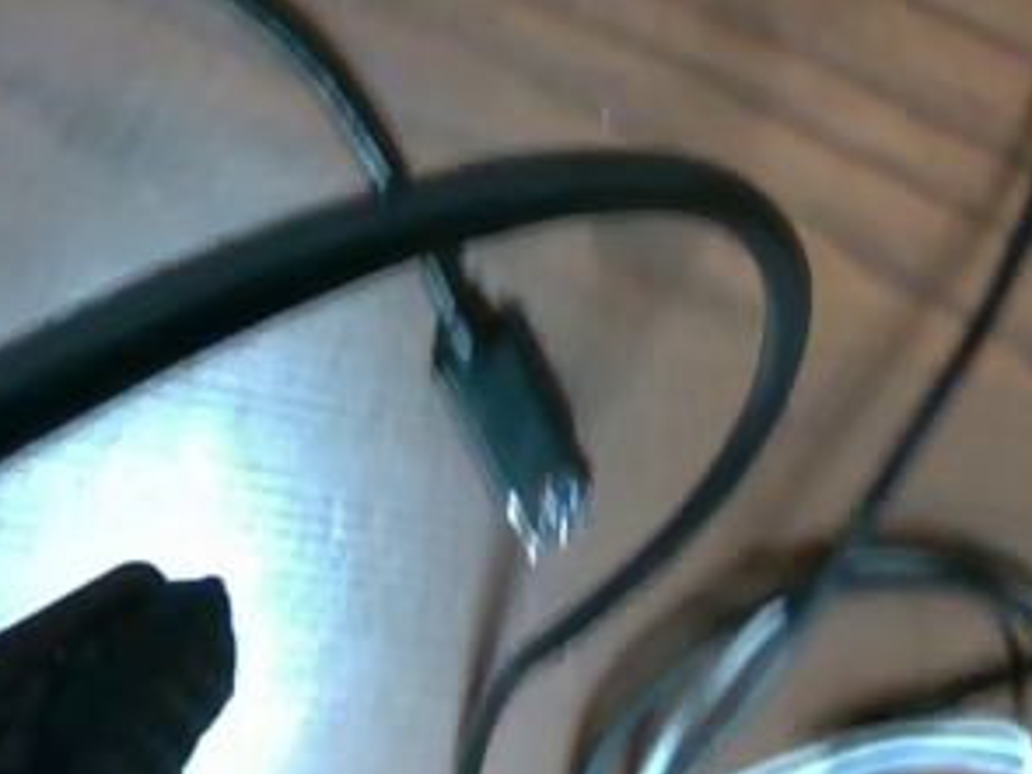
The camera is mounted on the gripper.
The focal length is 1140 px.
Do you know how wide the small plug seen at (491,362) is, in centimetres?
~1.7 cm

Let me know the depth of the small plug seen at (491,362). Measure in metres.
~0.188 m

